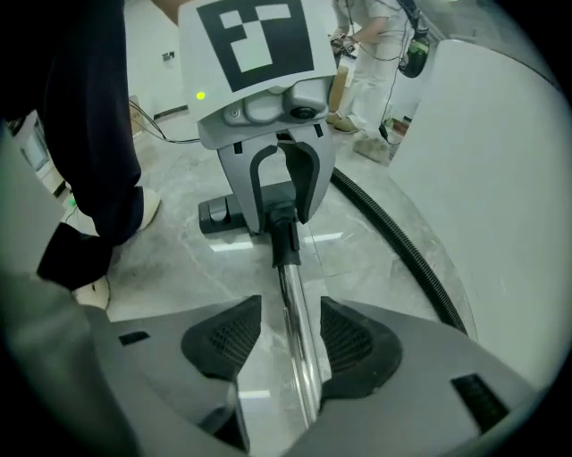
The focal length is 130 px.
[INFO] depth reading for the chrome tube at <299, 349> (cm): 12.0
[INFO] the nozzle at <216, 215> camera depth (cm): 20.2
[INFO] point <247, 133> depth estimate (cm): 8.6
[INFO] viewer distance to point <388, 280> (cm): 20.4
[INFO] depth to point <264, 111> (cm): 7.6
